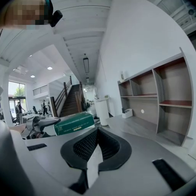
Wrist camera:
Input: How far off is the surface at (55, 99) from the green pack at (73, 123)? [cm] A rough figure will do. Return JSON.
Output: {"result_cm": 389}
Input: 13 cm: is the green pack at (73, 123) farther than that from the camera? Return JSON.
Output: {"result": true}
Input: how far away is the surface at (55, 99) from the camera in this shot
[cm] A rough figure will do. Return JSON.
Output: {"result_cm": 314}
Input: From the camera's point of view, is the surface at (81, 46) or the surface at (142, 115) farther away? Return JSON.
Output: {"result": "surface at (81, 46)"}
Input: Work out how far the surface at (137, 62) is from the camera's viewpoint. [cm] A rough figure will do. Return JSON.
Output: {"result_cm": 57}
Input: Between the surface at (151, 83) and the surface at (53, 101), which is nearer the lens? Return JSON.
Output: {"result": "surface at (151, 83)"}
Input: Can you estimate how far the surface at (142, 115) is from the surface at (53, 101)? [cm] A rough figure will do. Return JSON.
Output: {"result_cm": 365}
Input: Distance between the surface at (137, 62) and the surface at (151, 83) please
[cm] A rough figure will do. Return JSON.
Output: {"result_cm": 32}
